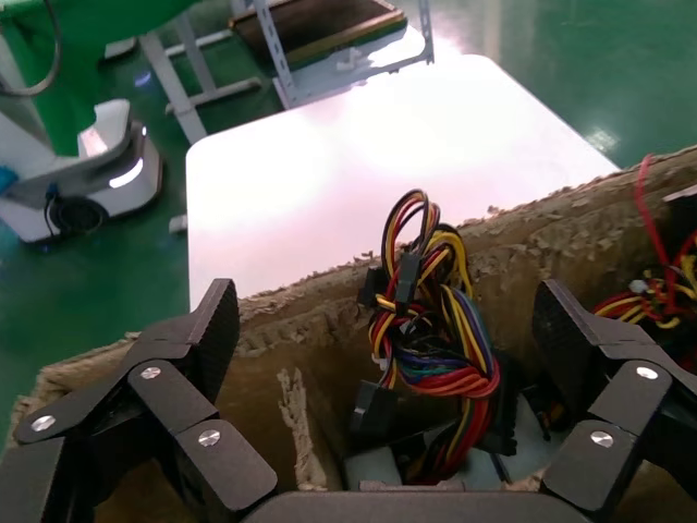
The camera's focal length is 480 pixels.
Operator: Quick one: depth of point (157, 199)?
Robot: ~1943 millimetres
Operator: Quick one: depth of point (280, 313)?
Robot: ~212 millimetres
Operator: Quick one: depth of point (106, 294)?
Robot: ~1633 millimetres
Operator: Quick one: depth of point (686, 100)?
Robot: ~1734 millimetres
